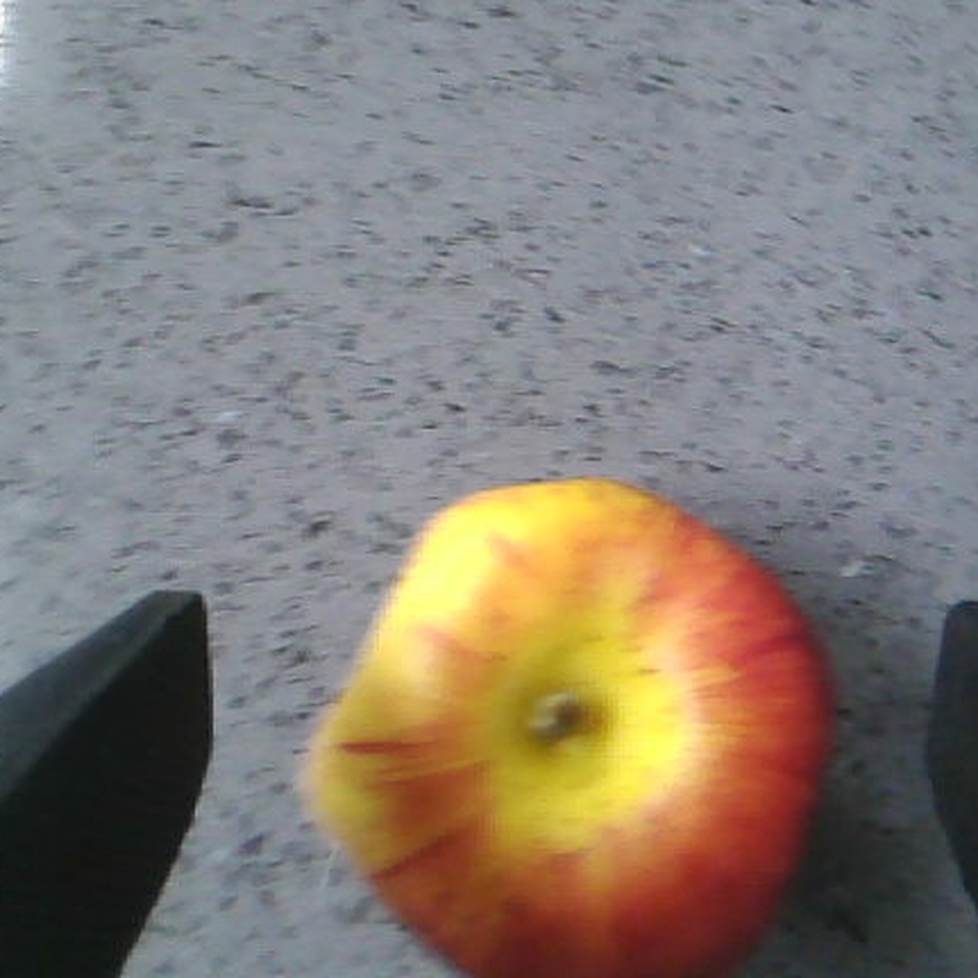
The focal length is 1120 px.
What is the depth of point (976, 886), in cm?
10.4
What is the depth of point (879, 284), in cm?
22.8
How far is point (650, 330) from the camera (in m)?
0.223
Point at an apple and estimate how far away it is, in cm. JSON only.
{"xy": [584, 738], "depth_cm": 13.7}
